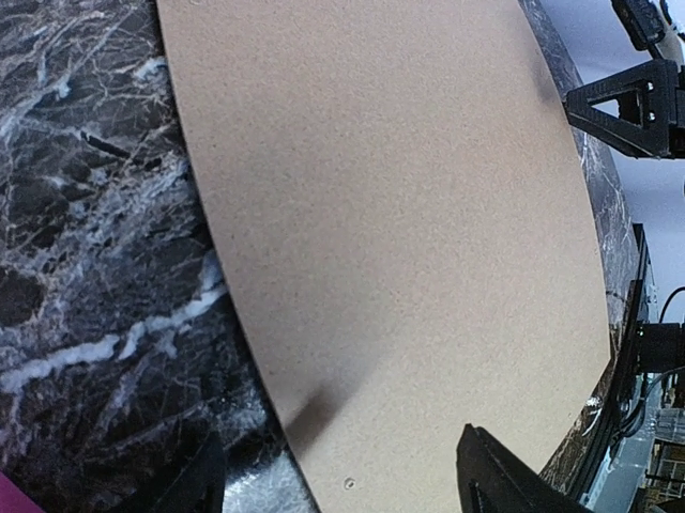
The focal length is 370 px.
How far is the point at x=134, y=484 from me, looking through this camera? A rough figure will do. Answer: ~0.08 metres.
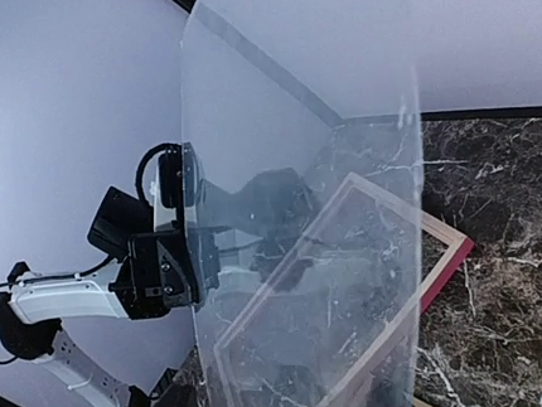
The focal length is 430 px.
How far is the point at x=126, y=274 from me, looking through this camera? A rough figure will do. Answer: ~0.49 metres.
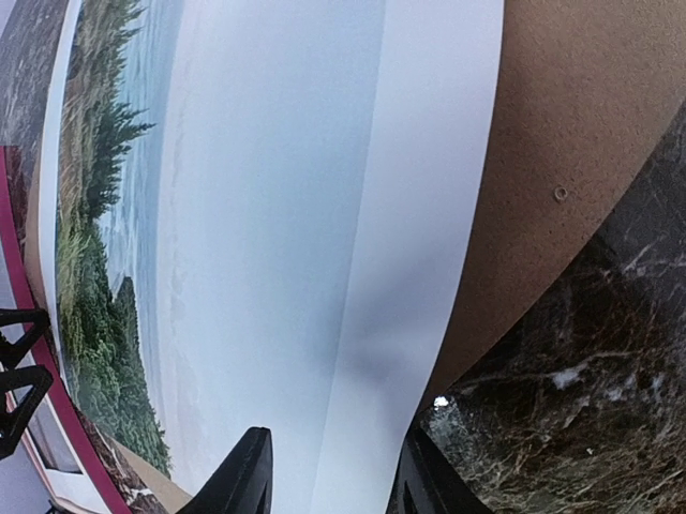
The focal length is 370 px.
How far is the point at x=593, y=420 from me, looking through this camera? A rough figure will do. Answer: ~0.09 metres.
